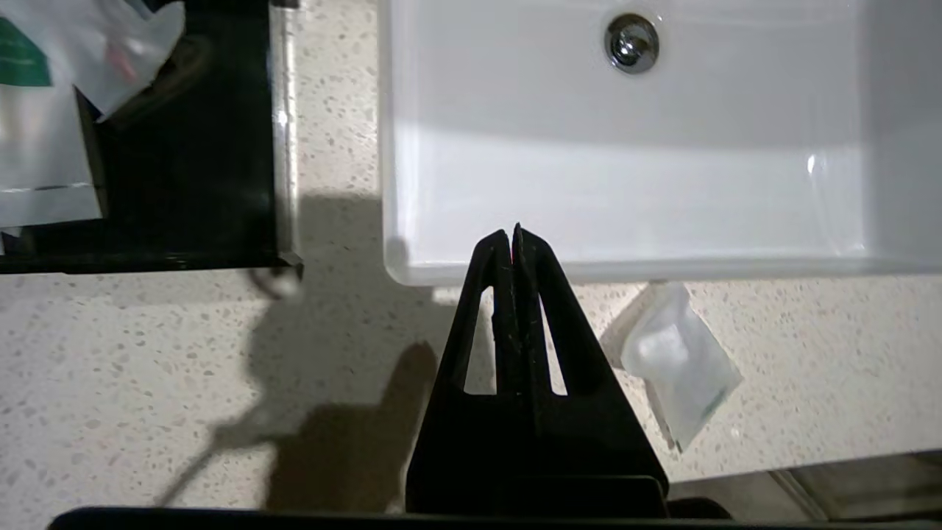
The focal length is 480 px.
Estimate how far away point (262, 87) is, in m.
0.251
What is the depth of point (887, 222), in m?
0.450
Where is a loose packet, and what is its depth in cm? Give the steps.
Pixel: (681, 361)
Opposite edges: (644, 312), (713, 414)
Size in the image = sqrt((713 - 644)^2 + (414 - 312)^2) = 123 px
True size: about 8.3 cm
Distance = focal length * true size / size in the image = 480 * 8.3 / 123 = 32.4 cm
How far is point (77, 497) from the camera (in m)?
0.236
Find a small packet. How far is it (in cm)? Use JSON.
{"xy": [125, 44], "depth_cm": 22.5}
